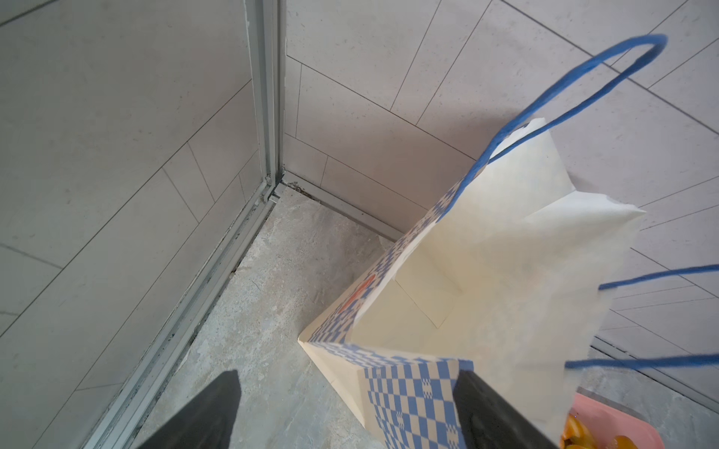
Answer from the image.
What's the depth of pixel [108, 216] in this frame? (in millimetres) Depth: 202 millimetres.
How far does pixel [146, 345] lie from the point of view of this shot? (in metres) Close to 0.339 metres.
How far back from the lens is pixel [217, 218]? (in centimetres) 36.9 centimetres.
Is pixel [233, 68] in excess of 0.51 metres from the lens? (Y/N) N.
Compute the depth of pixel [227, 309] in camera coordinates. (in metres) Somewhere near 0.367 metres.
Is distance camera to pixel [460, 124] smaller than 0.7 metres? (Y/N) Y.
